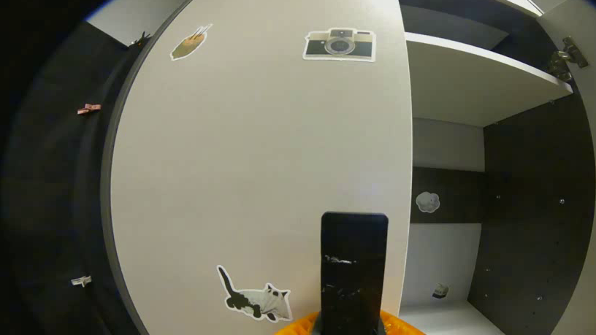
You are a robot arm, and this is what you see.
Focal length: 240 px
[INFO] range to the shelves near (465, 76): 23 centimetres
[INFO] larger camera distance the surface at (219, 260) or the surface at (391, 315): The surface at (219, 260)
[INFO] the surface at (231, 211) distance from lens: 15 centimetres
[INFO] farther item, the surface at (290, 66) vs the surface at (456, 236): The surface at (456, 236)
[INFO] depth of the surface at (388, 301): 12 centimetres
